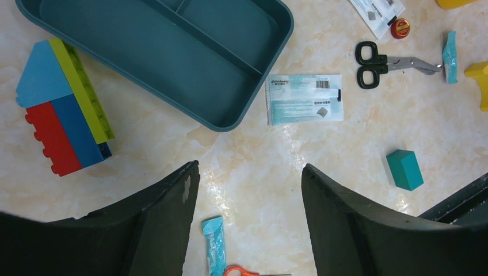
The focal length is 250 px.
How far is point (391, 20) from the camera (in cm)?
33.4
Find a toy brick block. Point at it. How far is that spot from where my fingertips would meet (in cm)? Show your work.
Where the fingertips would meet: at (248, 170), depth ≈ 14.9 cm
Toy brick block: at (402, 159), depth ≈ 32.8 cm
Forward = object depth - fingertip depth = 32.8 - 14.9 = 17.9 cm
Right of the fingertips ≈ 20.6 cm
Down from the fingertips ≈ 0.9 cm
Total distance = √(forward² + right² + down²) = √(17.9² + 20.6² + 0.9²) = 27.3 cm
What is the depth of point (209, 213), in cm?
28.6
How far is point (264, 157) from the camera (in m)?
0.30
